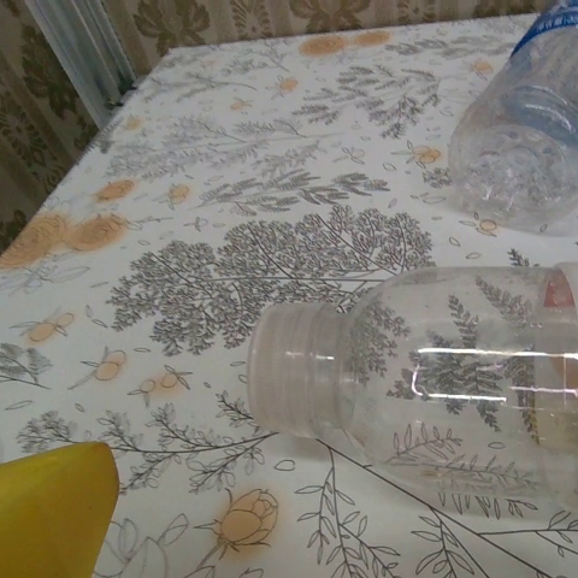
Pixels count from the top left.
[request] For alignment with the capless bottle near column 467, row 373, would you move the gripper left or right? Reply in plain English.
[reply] Compared with the jaws, the capless bottle near column 467, row 373 is off to the right.
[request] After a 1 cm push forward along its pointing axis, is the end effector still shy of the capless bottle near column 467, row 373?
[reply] yes
